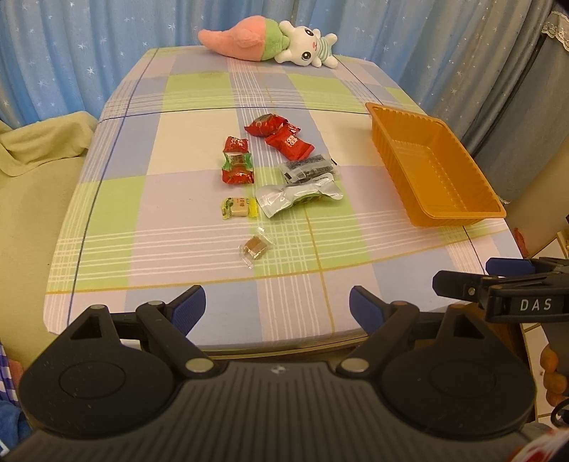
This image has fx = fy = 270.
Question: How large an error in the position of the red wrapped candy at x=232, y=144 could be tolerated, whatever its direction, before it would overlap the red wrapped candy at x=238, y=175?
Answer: 45 millimeters

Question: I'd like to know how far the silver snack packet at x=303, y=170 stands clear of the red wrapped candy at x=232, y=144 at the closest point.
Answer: 58 millimeters

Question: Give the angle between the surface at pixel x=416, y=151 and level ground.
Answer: 1°

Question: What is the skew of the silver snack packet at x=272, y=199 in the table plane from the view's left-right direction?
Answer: 21°

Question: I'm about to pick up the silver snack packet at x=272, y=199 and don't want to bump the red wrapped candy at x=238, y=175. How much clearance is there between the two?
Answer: 13 millimeters

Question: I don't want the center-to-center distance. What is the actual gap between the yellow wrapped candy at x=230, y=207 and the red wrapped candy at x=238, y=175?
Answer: 23 millimeters

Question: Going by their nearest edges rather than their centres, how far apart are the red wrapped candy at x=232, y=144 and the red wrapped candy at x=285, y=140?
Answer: 28 millimeters

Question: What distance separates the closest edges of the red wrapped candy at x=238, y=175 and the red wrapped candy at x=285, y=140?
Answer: 70 millimeters

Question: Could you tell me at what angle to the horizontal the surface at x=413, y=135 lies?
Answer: 74°

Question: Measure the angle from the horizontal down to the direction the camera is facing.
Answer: 56°

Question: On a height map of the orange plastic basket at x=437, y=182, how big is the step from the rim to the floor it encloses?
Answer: 64 millimeters

